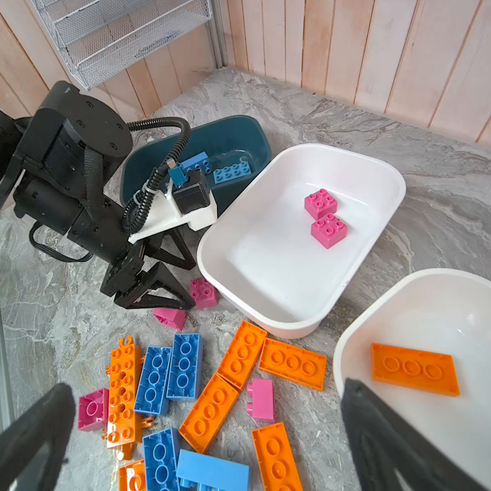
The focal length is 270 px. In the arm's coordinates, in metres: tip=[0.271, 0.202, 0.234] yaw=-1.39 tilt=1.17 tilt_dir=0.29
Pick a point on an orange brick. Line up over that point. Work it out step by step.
Orange brick: at (271, 442)
Going straight down, the gripper lands at: (260, 448)
Offset right in the picture ≈ 0.011 m
Offset up in the picture ≈ 0.003 m
Picture right, in the arm's axes = (cos(yaw), sin(yaw)) = (cos(-1.39), sin(-1.39)) = (0.180, -0.984)
Picture up, in the arm's axes = (-sin(yaw), cos(yaw)) = (0.984, 0.180)
Move = offset right × picture right + offset up × picture up = 0.011 × (0.180, -0.984) + 0.003 × (0.984, 0.180) = (0.005, -0.010) m
Target = tip + move = (0.271, 0.202) + (0.005, -0.010) = (0.276, 0.192) m
Distance to move = √(0.005² + (-0.010)²) = 0.011 m
Lined up before moving (within 0.02 m)? 0.011 < 0.02, so yes
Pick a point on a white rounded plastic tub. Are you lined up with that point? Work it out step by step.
White rounded plastic tub: at (269, 266)
Going straight down, the gripper lands at: (260, 448)
Offset right in the picture ≈ 0.035 m
Offset up in the picture ≈ 0.186 m
Picture right, in the arm's axes = (cos(yaw), sin(yaw)) = (cos(-1.39), sin(-1.39)) = (0.180, -0.984)
Picture up, in the arm's axes = (-sin(yaw), cos(yaw)) = (0.984, 0.180)
Move = offset right × picture right + offset up × picture up = 0.035 × (0.180, -0.984) + 0.186 × (0.984, 0.180) = (0.189, -0.001) m
Target = tip + move = (0.271, 0.202) + (0.189, -0.001) = (0.460, 0.201) m
Distance to move = √(0.189² + (-0.001)²) = 0.189 m
Lined up (within 0.02 m)? 0.189 ≥ 0.02, so no
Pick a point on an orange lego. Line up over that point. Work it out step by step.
Orange lego: at (424, 370)
Going straight down, the gripper lands at: (260, 448)
Offset right in the picture ≈ 0.155 m
Offset up in the picture ≈ 0.049 m
Picture right, in the arm's axes = (cos(yaw), sin(yaw)) = (cos(-1.39), sin(-1.39)) = (0.180, -0.984)
Picture up, in the arm's axes = (-sin(yaw), cos(yaw)) = (0.984, 0.180)
Move = offset right × picture right + offset up × picture up = 0.155 × (0.180, -0.984) + 0.049 × (0.984, 0.180) = (0.076, -0.144) m
Target = tip + move = (0.271, 0.202) + (0.076, -0.144) = (0.347, 0.058) m
Distance to move = √(0.076² + (-0.144)²) = 0.163 m
Lined up before moving (within 0.02 m)? 0.163 ≥ 0.02, so no
